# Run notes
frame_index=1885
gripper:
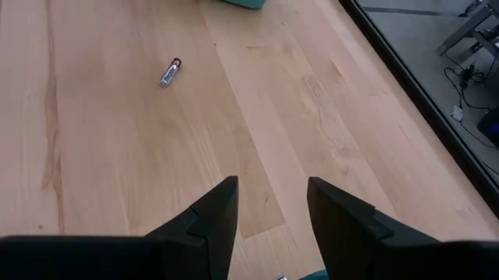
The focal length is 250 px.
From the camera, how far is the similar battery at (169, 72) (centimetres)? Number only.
30.2
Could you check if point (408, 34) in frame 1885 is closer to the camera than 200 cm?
No
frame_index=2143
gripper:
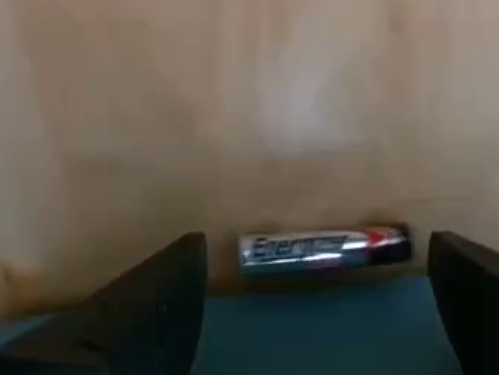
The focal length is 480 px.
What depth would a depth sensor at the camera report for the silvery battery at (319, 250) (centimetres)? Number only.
11.9
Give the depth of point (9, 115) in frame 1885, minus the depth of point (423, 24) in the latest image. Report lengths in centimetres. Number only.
14.2
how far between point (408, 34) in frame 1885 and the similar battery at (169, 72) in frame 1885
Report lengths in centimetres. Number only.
292.1
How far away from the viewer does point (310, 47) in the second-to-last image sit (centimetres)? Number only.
41.2
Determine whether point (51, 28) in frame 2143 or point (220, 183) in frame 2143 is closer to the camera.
point (51, 28) in frame 2143
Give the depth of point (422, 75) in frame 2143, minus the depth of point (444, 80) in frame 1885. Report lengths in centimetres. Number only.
-214.9
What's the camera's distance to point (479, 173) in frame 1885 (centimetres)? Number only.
35.3
